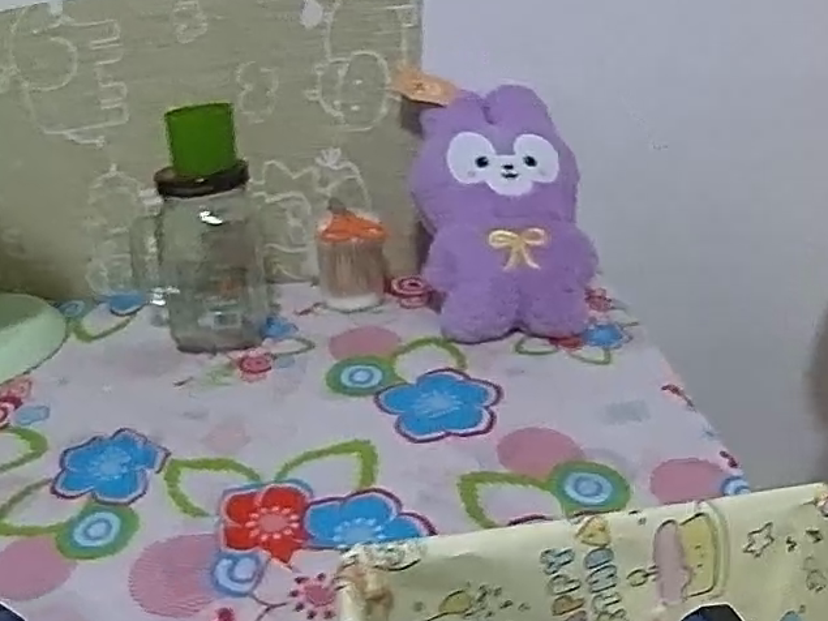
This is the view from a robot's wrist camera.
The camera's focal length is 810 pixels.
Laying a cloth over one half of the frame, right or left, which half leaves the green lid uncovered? Right
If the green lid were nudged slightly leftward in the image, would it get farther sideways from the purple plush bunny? Yes
